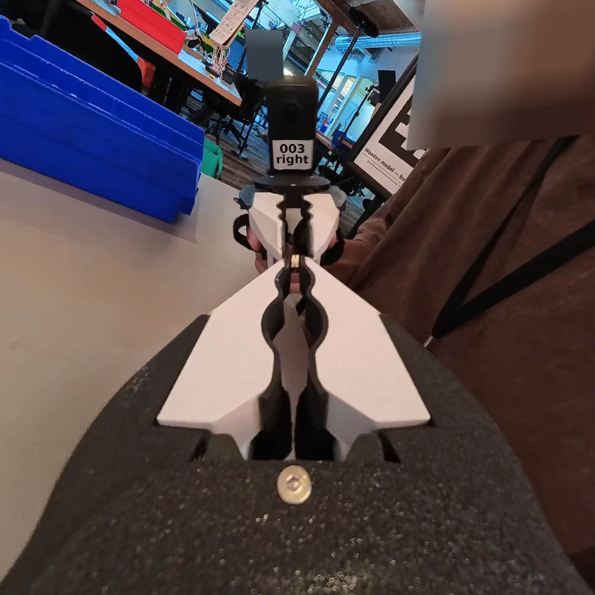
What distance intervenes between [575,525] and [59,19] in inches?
94.57

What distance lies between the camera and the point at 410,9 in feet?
10.660

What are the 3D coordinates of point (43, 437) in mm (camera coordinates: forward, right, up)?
(168, -150, -82)

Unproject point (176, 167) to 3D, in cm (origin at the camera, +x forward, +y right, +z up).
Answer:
(35.4, -15.5, 16.7)

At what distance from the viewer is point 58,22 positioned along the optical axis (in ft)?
4.591

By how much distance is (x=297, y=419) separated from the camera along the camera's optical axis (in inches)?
10.75

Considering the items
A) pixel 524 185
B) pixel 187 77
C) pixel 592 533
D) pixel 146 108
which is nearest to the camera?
pixel 592 533

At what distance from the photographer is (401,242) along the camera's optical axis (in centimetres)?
37.1

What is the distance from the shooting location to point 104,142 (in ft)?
1.064

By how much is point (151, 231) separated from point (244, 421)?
375 mm

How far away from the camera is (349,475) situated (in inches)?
2.04

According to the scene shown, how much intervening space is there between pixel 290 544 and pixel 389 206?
0.475 meters

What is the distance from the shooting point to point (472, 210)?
11.51 inches

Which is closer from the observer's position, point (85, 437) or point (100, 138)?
point (85, 437)

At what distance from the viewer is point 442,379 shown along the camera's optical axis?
7.5 cm

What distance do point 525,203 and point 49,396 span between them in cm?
40.6

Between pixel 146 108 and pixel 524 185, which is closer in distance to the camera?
pixel 524 185
